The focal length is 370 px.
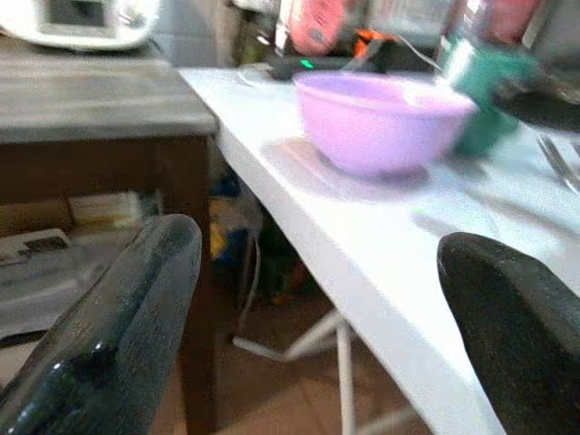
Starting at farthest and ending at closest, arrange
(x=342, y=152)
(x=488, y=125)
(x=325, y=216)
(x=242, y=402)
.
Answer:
(x=242, y=402) → (x=488, y=125) → (x=342, y=152) → (x=325, y=216)

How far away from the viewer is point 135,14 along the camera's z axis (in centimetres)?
68.2

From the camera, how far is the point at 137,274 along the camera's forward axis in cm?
6.7

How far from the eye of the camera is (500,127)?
34.2cm

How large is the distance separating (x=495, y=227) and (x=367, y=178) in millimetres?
104

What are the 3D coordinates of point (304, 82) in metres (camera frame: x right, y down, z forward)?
(0.010, -0.119, 0.329)

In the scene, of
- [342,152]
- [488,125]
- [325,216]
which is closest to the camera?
[325,216]

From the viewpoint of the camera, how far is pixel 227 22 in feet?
3.38

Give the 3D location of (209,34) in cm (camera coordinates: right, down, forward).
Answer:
(-23.6, -50.8, 102.9)

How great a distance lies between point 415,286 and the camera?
0.630 feet

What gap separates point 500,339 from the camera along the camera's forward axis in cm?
7.2

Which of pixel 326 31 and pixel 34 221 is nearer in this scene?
pixel 326 31

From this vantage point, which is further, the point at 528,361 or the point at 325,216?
the point at 325,216

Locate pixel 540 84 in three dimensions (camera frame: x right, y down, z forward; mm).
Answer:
(139, -74, 206)

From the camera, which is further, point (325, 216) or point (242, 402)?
point (242, 402)

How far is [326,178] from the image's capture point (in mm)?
306

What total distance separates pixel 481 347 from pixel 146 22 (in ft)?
2.59

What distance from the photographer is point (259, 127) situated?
1.352ft

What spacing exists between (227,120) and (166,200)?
134 millimetres

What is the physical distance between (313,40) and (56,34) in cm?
45.7

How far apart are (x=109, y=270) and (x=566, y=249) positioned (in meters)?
0.27

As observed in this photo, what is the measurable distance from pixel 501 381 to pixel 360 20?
89.3 centimetres

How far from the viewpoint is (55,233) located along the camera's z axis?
33.15 inches
